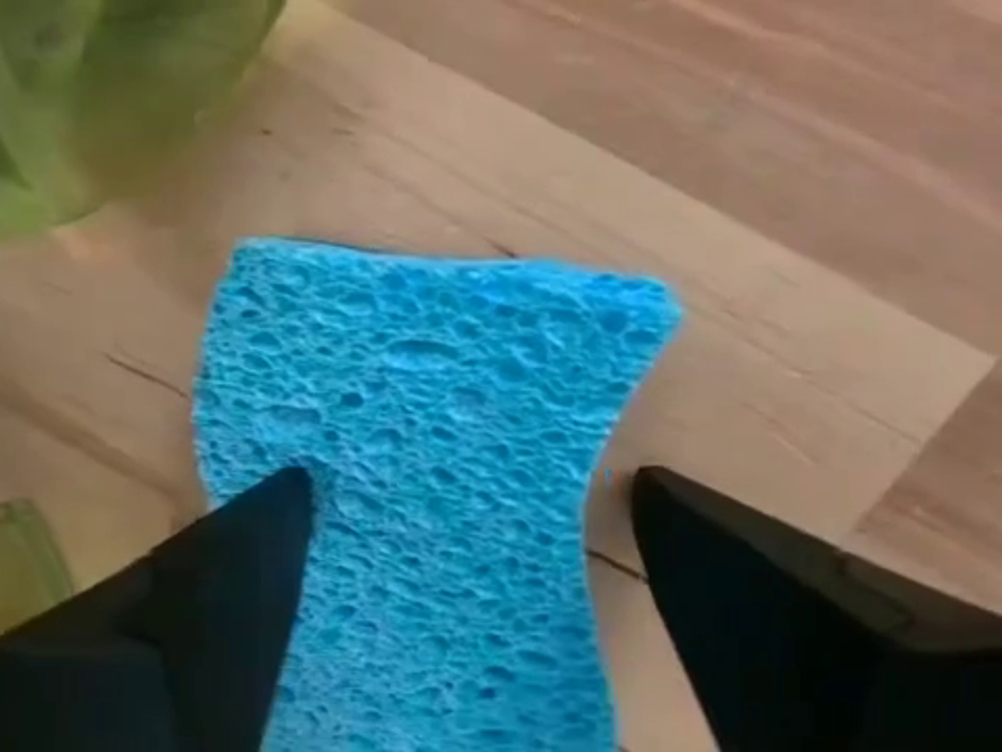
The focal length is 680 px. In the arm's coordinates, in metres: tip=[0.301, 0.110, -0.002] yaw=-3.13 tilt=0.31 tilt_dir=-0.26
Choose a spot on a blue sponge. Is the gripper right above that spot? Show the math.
Blue sponge: pixel (406, 460)
Going straight down, the gripper lands at: (481, 491)
Error right in the picture ~ -0.012 m
Error up in the picture ~ 0.004 m
Picture right, in the arm's axes = (cos(yaw), sin(yaw)) = (cos(-3.13), sin(-3.13)) = (-1.000, -0.012)
Picture up, in the arm's axes = (-sin(yaw), cos(yaw)) = (0.012, -1.000)
Move = error right * picture right + error up * picture up = -0.012 * (-1.000, -0.012) + 0.004 * (0.012, -1.000) = (0.012, -0.004) m
Target = tip + move = (0.301, 0.110) + (0.012, -0.004) = (0.313, 0.106) m
Distance to move = sqrt(0.012**2 + (-0.004)**2) = 0.013 m
Lined up (within 0.02 m)? 0.013 < 0.02, so yes
